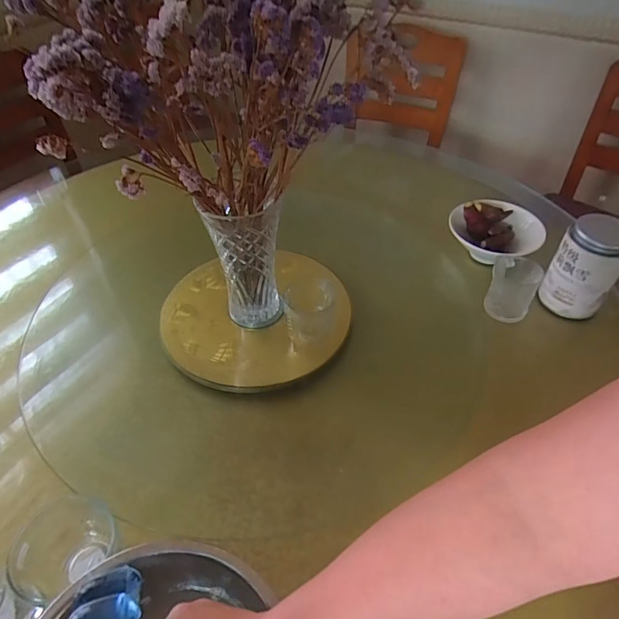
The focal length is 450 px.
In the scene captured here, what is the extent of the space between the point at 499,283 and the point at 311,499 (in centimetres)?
46.9

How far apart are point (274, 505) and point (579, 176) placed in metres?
1.50

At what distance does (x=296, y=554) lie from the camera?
553 mm

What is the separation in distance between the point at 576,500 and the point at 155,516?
1.620ft

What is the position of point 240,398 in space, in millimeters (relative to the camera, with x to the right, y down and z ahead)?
(-106, 137, 701)

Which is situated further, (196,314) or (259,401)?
(196,314)

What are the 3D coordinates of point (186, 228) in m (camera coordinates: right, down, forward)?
(-0.303, -0.198, 1.113)

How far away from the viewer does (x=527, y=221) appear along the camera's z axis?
897 millimetres

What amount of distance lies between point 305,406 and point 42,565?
1.243 feet

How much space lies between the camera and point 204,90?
1.380ft

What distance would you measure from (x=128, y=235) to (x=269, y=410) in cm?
65.8

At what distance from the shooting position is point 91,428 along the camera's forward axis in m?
0.65

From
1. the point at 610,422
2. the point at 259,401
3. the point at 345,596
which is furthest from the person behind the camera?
the point at 259,401

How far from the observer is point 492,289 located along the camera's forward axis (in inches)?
30.53

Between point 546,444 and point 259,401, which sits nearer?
point 546,444

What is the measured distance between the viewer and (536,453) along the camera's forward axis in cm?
27.8

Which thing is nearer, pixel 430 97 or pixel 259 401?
pixel 259 401

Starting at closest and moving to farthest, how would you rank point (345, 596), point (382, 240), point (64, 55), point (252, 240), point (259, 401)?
point (345, 596), point (64, 55), point (252, 240), point (259, 401), point (382, 240)

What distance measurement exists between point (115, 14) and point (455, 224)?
623 millimetres

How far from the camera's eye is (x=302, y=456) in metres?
0.63

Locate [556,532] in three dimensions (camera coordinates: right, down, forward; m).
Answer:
(0.145, 0.131, 0.266)

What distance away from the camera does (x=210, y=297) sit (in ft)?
2.71

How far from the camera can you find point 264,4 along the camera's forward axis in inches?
13.29
